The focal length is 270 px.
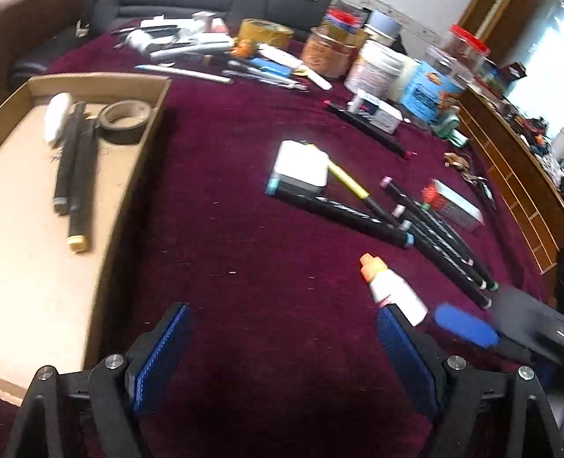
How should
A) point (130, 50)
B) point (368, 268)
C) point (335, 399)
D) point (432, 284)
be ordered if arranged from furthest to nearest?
point (130, 50) → point (432, 284) → point (368, 268) → point (335, 399)

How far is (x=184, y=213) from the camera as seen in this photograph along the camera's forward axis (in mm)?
197

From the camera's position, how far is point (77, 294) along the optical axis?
132 millimetres

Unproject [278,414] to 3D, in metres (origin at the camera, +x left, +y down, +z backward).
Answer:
(0.002, 0.112, -0.137)

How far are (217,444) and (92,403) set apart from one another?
10.4cm

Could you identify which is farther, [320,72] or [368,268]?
[320,72]

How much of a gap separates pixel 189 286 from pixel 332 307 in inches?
4.05

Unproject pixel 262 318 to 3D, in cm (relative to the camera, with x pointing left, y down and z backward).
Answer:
(1.3, 5.9, -17.0)

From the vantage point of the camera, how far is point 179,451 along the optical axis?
106 millimetres

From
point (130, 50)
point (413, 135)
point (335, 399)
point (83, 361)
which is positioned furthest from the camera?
point (413, 135)

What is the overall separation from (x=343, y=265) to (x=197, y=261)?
0.115 metres

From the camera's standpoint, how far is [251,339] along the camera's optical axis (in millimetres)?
160

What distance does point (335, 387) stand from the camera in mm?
156

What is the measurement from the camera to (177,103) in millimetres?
275

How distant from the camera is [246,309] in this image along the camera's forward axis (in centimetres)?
17.1

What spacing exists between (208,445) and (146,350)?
0.301 feet

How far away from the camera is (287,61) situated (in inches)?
16.35

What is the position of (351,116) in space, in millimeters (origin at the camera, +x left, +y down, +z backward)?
(-100, -163, -358)

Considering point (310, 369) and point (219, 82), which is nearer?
point (310, 369)

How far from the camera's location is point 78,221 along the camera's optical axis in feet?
0.481

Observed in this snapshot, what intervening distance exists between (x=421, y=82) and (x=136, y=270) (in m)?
0.514

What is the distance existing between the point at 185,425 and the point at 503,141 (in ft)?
4.240

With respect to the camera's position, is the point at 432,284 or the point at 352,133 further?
the point at 352,133
